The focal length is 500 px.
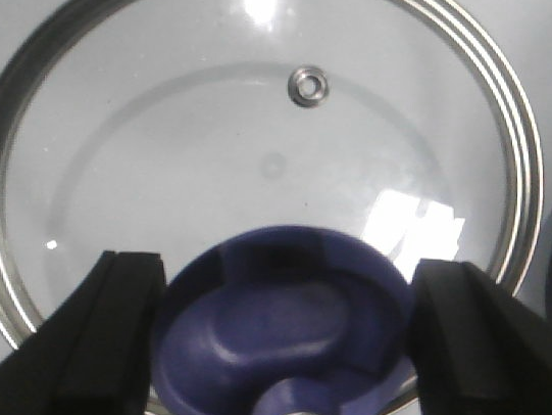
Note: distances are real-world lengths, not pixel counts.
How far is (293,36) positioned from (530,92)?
0.312 feet

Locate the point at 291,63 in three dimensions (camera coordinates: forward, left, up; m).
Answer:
(0.185, -0.006, 0.054)

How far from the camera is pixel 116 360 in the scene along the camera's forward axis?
0.261 ft

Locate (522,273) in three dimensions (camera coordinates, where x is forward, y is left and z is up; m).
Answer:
(0.174, -0.085, -0.023)

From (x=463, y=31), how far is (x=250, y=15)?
0.07m

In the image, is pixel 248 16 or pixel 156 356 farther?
pixel 248 16

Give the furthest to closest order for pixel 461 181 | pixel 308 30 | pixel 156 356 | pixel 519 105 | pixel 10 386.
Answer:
pixel 461 181 → pixel 308 30 → pixel 519 105 → pixel 156 356 → pixel 10 386

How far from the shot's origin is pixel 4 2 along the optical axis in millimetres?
174

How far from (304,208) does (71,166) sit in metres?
0.09

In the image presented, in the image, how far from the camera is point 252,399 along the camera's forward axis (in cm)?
10.6

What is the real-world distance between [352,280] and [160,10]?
0.12 meters

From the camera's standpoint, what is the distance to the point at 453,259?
0.712 feet

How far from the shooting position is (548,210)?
0.21 m

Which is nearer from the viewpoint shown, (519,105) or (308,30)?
(519,105)

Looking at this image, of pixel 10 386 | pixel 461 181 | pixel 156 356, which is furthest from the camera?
pixel 461 181

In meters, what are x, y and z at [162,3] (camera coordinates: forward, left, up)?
(0.175, 0.040, 0.072)

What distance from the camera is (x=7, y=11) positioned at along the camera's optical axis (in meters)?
0.17

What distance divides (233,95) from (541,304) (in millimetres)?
160

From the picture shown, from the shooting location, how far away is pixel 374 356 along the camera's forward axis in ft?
0.34

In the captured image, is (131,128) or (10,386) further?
(131,128)

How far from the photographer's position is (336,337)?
10.6 cm

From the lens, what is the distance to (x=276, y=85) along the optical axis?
188mm

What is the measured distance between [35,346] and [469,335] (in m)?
0.07
